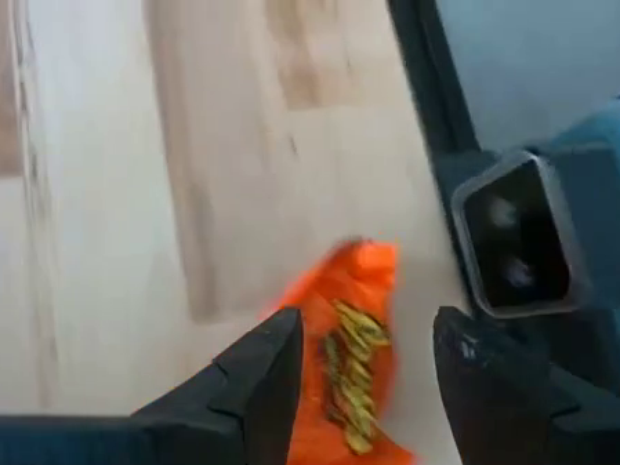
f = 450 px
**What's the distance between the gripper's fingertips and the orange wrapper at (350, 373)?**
Roughly 0.026 meters

